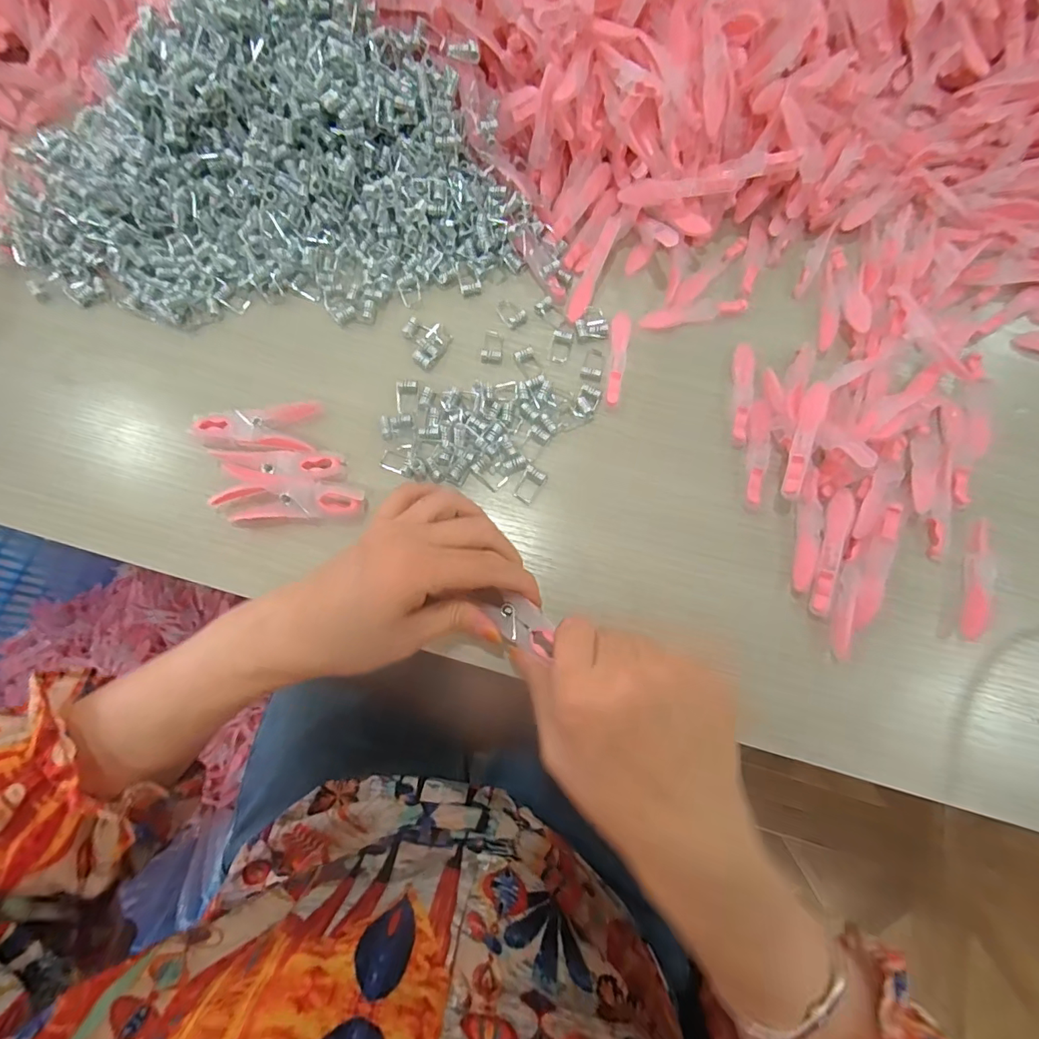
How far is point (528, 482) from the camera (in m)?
0.315
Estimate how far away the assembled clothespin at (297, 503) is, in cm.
30.3
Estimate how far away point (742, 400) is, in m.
0.335
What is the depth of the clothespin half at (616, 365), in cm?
34.4
